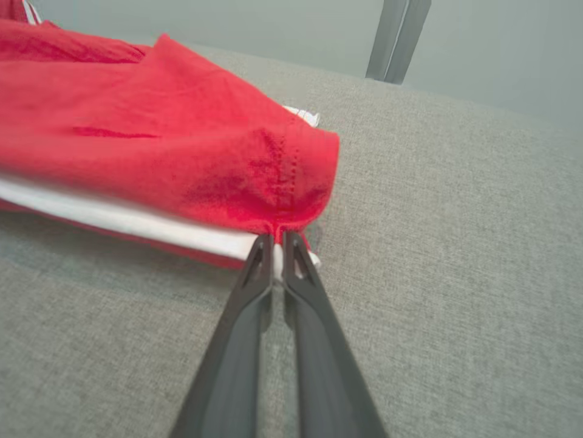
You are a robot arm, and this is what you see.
Give me the depth of the surface at (543, 176). [m] Roughly is fine. Number only. Answer: 0.22
I need to know which of the surface at (551, 90) and the surface at (521, 292) is farther from the camera. Answer: surface at (551, 90)
I want to know how far the surface at (13, 239) is from the camera. [m] Roughly is fine. Number only. Answer: 0.14
The surface at (521, 292) and the surface at (392, 146): distance (m)? Roughly is fine. Number only. Answer: 0.12
is the camera less than 0.8 m away from the surface at (273, 65)
True or false? Answer: True
what is distance of the surface at (53, 374) to the camera
[m] Roughly is fine. Number only. Answer: 0.11
How far away from the viewer does the surface at (392, 146) sit (m)? Roughly is fine. Number only. Answer: 0.22
